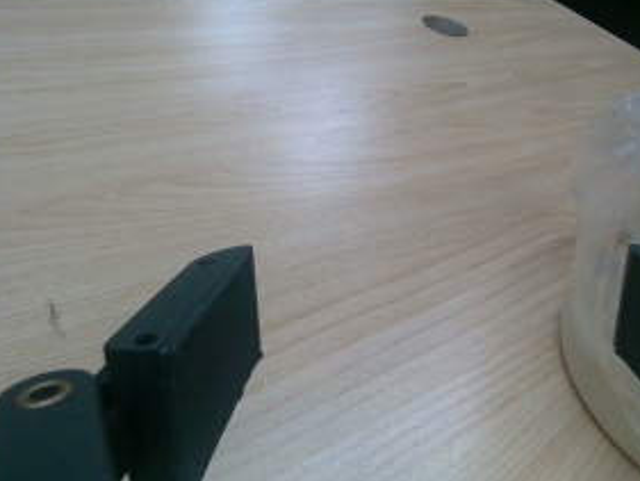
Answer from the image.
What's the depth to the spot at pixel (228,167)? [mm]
Close to 279mm.
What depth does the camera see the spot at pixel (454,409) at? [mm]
Approximately 193mm.
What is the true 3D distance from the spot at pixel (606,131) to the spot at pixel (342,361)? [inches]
Straight line: 6.0in.
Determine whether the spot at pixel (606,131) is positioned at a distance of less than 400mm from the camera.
Yes
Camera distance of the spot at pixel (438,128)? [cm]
That's 34.0cm.
